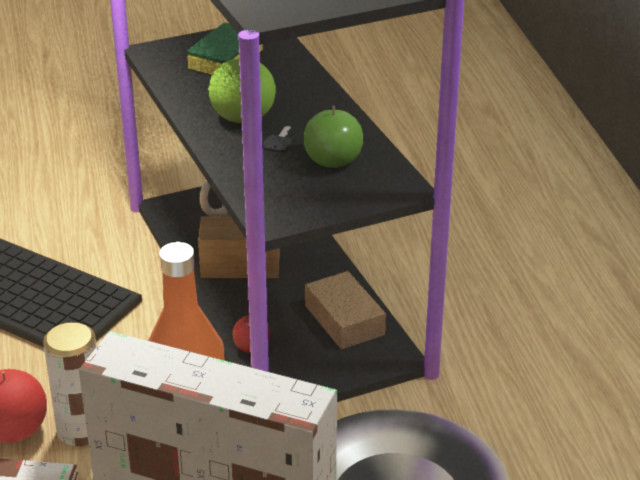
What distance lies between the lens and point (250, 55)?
4.036 ft

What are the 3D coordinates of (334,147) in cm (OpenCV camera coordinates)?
(1.5, -9.6, 143.9)

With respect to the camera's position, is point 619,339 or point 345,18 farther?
point 619,339

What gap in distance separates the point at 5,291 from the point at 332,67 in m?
0.715

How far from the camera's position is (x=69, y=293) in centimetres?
166.4

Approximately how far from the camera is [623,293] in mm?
1691

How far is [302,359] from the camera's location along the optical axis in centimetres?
157.1

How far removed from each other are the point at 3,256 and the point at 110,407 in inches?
24.57

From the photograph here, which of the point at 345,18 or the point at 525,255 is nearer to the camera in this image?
the point at 345,18

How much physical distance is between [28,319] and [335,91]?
44.9 cm

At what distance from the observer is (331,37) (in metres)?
2.245

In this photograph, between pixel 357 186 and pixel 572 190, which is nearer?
pixel 357 186

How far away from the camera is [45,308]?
1640 millimetres

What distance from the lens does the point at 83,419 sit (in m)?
1.447

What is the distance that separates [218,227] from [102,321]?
183 millimetres

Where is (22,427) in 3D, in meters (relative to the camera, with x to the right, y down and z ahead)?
(-0.311, 0.196, 1.444)

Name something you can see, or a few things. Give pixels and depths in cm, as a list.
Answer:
- can (65,379): 141.3 cm

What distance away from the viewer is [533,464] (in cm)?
145.2
